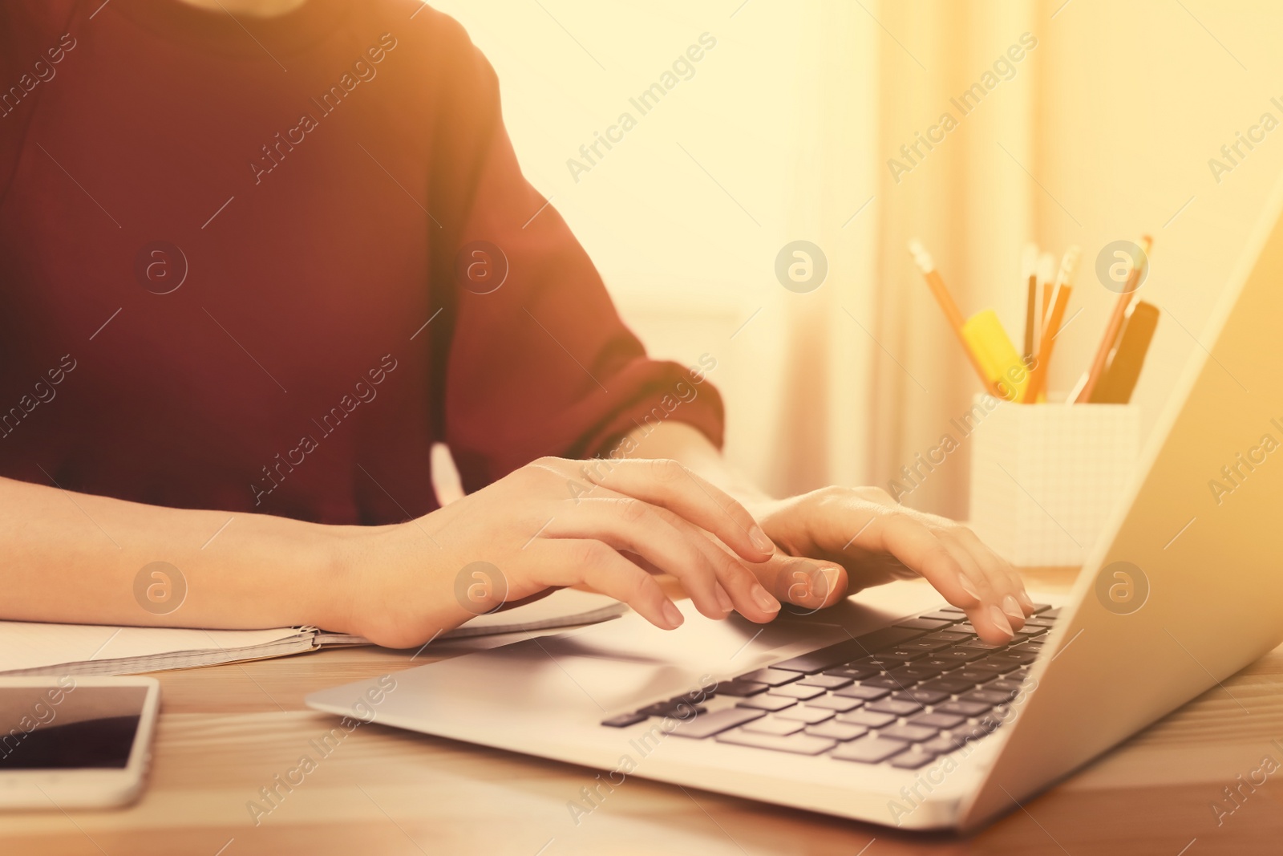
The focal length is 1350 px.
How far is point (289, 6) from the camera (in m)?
0.787
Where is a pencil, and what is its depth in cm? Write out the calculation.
Position in the image: (1115, 322)
Edge pixels: (1082, 403), (1150, 237)
Size in the image = sqrt((1150 - 1082)^2 + (403 - 237)^2) = 179 px
Real size ≈ 10.0 cm
Depth = focal length * real size / size in the image = 1350 * 10.0 / 179 = 75.4 cm
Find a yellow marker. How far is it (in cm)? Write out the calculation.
Position in the image: (996, 354)
Edge pixels: (974, 314), (1020, 399)
Size in the image = sqrt((1020 - 974)^2 + (399 - 314)^2) = 97 px
Real size ≈ 5.7 cm
Depth = focal length * real size / size in the image = 1350 * 5.7 / 97 = 79.3 cm
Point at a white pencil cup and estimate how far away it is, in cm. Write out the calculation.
Position in the image: (1049, 476)
Edge pixels: (985, 541), (1119, 404)
Size in the image = sqrt((1119 - 985)^2 + (541 - 404)^2) = 192 px
Real size ≈ 10.5 cm
Depth = focal length * real size / size in the image = 1350 * 10.5 / 192 = 73.8 cm
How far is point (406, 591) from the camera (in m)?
0.504
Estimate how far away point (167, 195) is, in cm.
73.5
